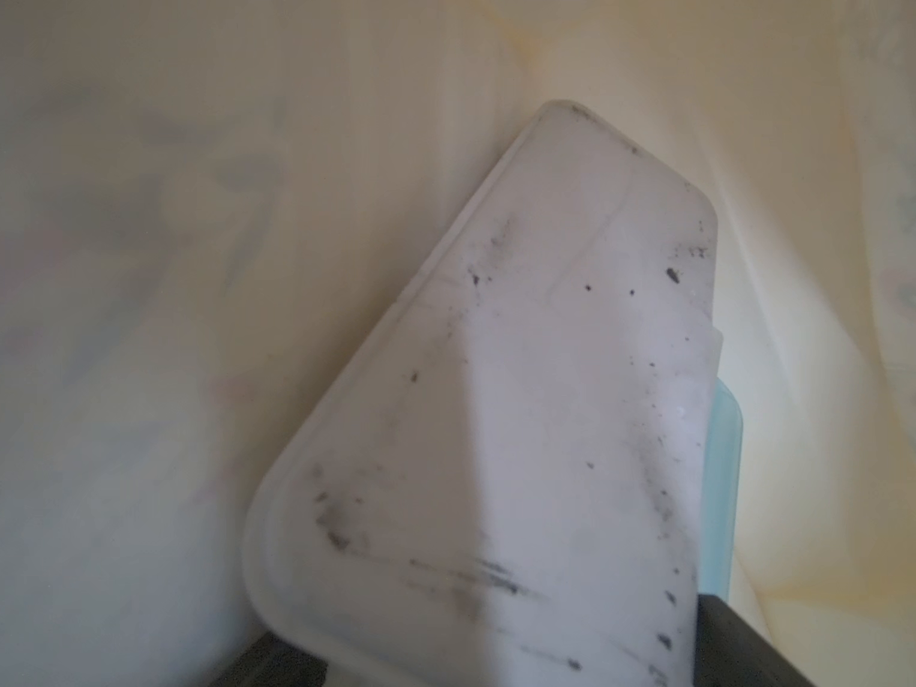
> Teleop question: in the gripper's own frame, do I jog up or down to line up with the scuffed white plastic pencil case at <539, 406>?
up
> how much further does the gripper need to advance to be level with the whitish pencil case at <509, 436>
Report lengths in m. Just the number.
0.007
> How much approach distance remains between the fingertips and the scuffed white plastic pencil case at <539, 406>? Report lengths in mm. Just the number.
14
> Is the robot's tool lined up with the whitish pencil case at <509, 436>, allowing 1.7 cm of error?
no
